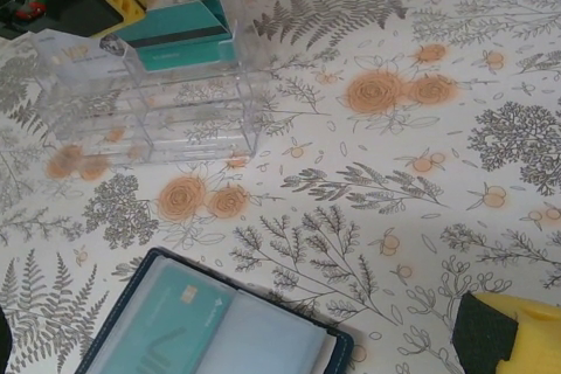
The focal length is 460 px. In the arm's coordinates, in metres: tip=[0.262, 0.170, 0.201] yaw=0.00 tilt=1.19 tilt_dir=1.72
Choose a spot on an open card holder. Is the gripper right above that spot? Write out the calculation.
Open card holder: pixel (214, 357)
Spot straight below the gripper: below the picture
Error right in the picture ≈ -0.076 m
Error up in the picture ≈ 0.048 m
Picture right, in the arm's axes = (cos(yaw), sin(yaw)) = (cos(0.00), sin(0.00)) = (1.000, 0.000)
Picture up, in the arm's axes = (-sin(yaw), cos(yaw)) = (0.000, 1.000)
Move = error right · picture right + error up · picture up = -0.076 · (1.000, 0.000) + 0.048 · (0.000, 1.000) = (-0.076, 0.048) m
Goal = tip + move = (0.262, 0.170) + (-0.076, 0.048) = (0.186, 0.218) m
Distance to move = √((-0.076)² + 0.048²) = 0.090 m
Lined up (within 0.02 m)? 0.090 ≥ 0.02, so no
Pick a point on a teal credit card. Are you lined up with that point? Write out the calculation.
Teal credit card: pixel (184, 34)
Spot straight below the gripper: below the picture
Error right in the picture ≈ -0.073 m
Error up in the picture ≈ 0.272 m
Picture right, in the arm's axes = (cos(yaw), sin(yaw)) = (cos(0.00), sin(0.00)) = (1.000, 0.000)
Picture up, in the arm's axes = (-sin(yaw), cos(yaw)) = (0.000, 1.000)
Move = error right · picture right + error up · picture up = -0.073 · (1.000, 0.000) + 0.272 · (0.000, 1.000) = (-0.073, 0.272) m
Goal = tip + move = (0.262, 0.170) + (-0.073, 0.272) = (0.189, 0.442) m
Distance to move = √((-0.073)² + 0.272²) = 0.282 m
Lined up (within 0.02 m)? 0.282 ≥ 0.02, so no
